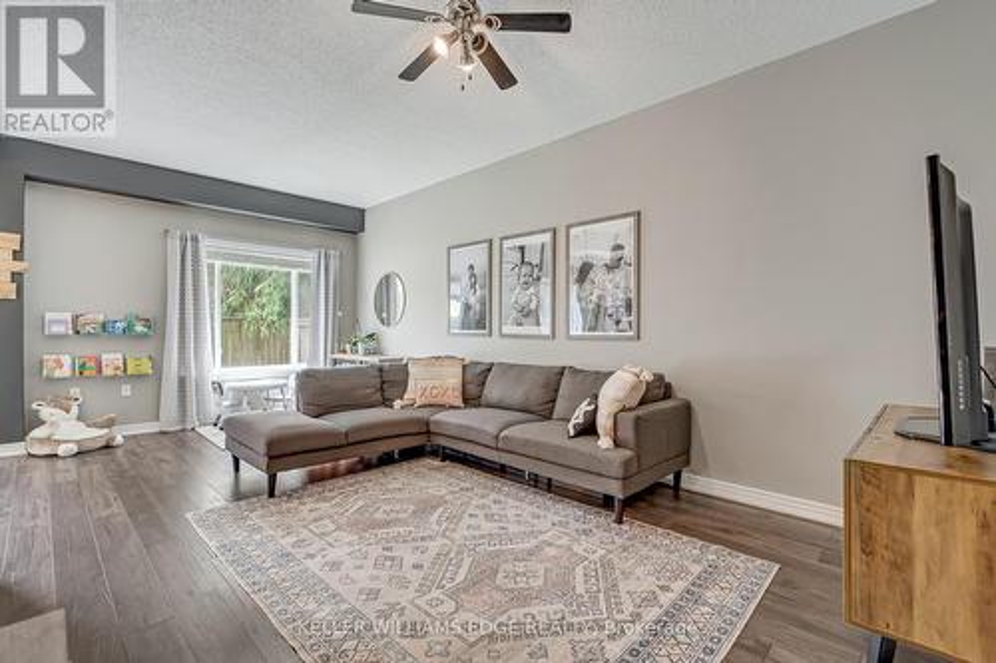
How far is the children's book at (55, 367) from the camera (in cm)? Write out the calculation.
Endpoints: (41, 366), (74, 366)
Actual size: about 31.5 cm
Apparent size = 74 - 41 = 33 px
Focal length: about 450 px
Depth = focal length * actual size / apparent size = 450 * 31.5 / 33 = 429.5 cm
